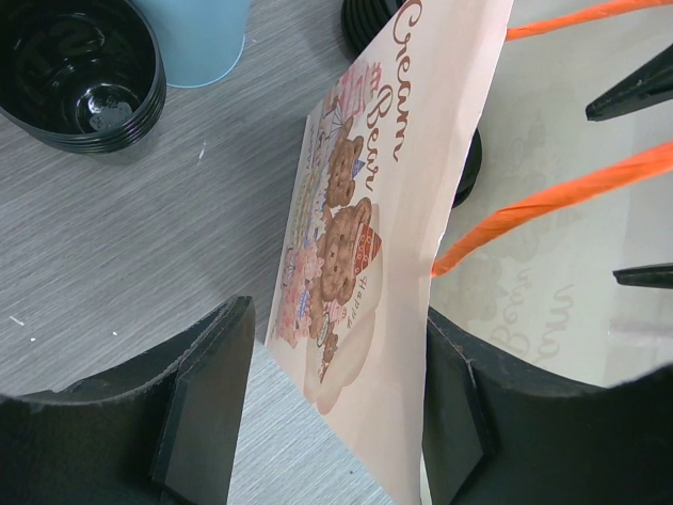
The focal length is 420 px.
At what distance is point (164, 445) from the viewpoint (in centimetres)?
7.1

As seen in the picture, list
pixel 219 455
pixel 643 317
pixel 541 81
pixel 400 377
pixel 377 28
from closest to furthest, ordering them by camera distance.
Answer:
pixel 219 455 → pixel 400 377 → pixel 643 317 → pixel 541 81 → pixel 377 28

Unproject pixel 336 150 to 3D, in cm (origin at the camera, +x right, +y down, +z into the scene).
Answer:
(0.0, -5.8, 23.8)

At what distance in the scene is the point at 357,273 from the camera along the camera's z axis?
17.1 cm

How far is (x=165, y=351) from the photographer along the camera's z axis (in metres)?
0.09

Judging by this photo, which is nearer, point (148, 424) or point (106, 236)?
point (148, 424)

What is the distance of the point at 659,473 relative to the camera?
0.127ft

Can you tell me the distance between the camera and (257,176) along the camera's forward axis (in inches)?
14.41

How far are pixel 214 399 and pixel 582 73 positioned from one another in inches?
10.62

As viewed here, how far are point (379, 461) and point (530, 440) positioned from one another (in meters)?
0.08

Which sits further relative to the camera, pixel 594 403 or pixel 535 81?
pixel 535 81

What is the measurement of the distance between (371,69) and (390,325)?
0.13m

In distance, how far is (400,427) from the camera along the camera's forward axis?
12.0 centimetres

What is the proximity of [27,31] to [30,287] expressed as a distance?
179 mm

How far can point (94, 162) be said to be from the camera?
12.91 inches

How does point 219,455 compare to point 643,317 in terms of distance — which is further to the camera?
point 643,317

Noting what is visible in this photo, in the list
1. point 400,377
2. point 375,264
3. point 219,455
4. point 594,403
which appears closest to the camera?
point 594,403

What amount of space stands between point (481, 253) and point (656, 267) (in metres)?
0.15

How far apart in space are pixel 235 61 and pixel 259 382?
0.911 feet

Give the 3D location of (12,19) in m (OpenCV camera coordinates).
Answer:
(-0.174, -0.125, 0.224)

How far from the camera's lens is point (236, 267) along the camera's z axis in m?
0.36

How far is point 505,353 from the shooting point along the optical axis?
9.4 cm

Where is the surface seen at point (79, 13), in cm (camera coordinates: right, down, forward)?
(-15.0, -14.0, 24.3)
